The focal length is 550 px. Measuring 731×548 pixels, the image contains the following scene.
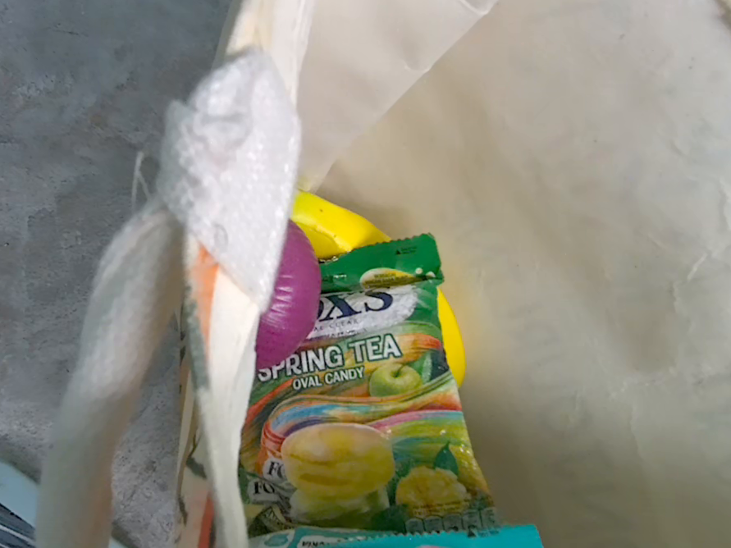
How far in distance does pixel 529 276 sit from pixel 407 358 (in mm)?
73

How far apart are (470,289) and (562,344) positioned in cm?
4.9

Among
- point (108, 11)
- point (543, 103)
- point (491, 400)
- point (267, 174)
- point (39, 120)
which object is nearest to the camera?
point (267, 174)

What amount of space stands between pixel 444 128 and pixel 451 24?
11.4 centimetres

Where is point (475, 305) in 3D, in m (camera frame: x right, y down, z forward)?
(0.054, 0.016, 0.319)

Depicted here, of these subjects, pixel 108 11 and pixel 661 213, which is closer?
pixel 661 213

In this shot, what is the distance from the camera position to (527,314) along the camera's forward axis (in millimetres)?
306

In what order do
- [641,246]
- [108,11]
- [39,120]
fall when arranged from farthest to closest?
1. [108,11]
2. [39,120]
3. [641,246]

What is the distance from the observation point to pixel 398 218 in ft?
1.03

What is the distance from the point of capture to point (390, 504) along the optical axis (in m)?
0.26

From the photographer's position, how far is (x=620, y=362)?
0.28m

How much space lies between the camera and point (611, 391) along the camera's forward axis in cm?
28.9

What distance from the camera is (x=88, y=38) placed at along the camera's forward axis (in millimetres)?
386

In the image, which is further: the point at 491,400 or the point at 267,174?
the point at 491,400

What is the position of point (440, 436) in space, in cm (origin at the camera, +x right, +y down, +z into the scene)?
(2.9, 6.7, 26.0)

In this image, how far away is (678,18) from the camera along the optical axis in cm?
18.3

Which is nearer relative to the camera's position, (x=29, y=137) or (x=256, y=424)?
(x=256, y=424)

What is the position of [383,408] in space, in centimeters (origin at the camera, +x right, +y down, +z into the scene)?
(0.5, 5.8, 26.6)

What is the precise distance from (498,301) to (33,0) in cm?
39.0

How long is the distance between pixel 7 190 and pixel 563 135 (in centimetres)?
32.0

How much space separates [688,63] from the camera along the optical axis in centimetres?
19.3

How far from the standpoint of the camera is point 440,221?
30.6cm

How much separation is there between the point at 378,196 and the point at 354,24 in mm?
147
